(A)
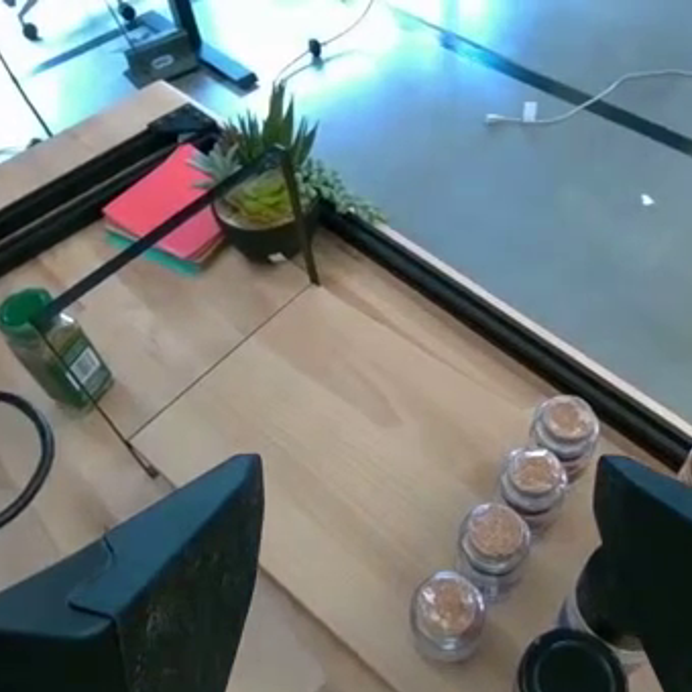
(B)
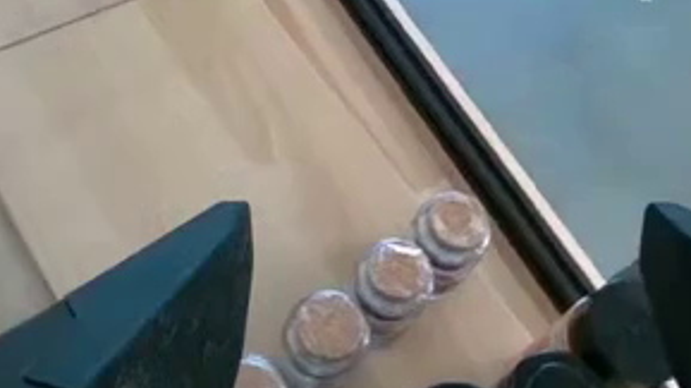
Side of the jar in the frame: right.
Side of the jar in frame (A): left.
